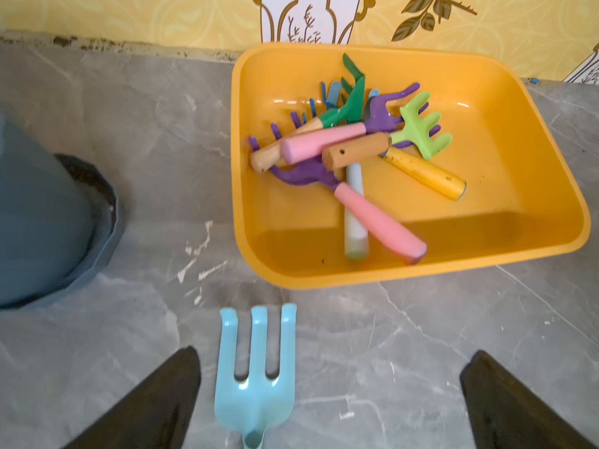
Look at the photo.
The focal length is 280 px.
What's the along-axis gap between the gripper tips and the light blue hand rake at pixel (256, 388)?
About 8.1 centimetres along the axis.
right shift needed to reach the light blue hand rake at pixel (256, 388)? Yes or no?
No.
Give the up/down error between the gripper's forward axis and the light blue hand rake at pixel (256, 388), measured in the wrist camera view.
The light blue hand rake at pixel (256, 388) is 14.3 centimetres down.
